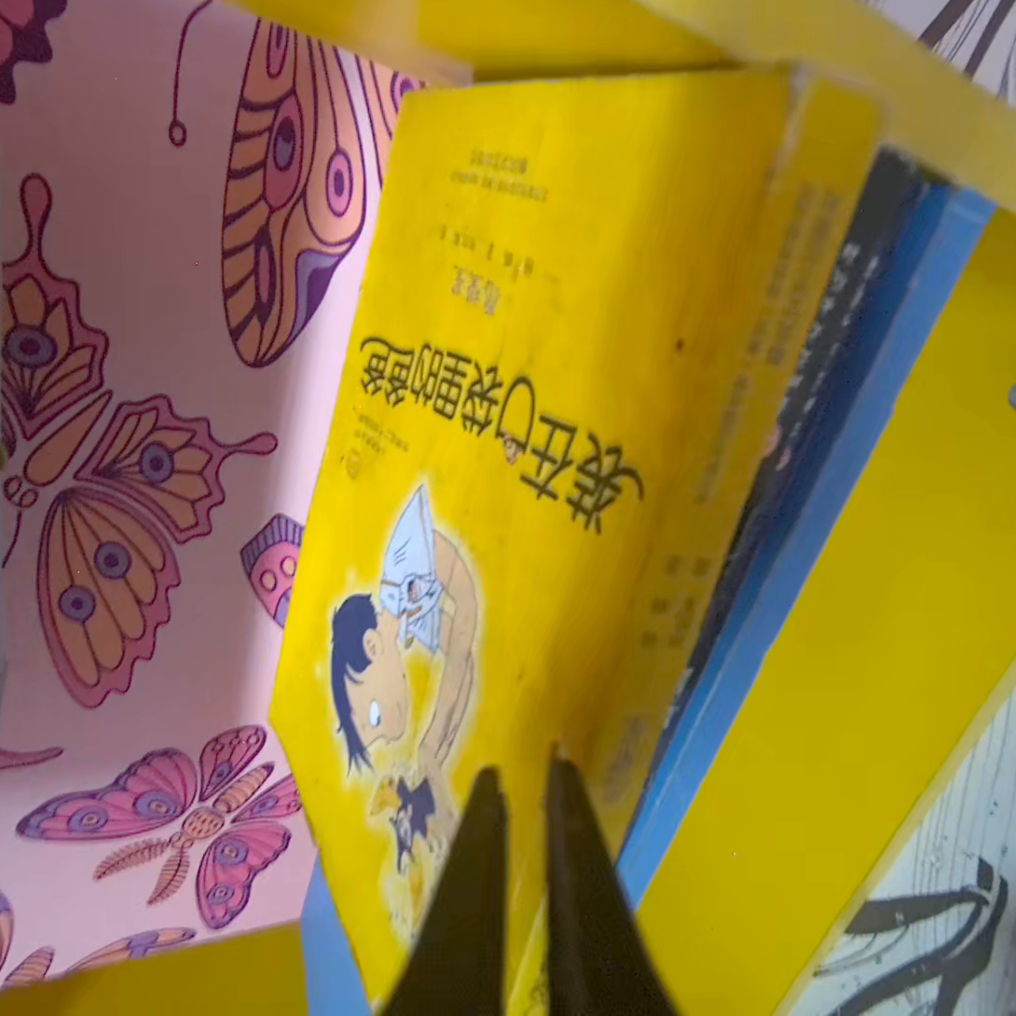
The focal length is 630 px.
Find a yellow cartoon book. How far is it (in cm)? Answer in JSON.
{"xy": [615, 221], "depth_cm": 10.0}
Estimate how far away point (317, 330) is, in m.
0.368
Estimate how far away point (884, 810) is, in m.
0.230
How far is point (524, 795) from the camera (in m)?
0.110
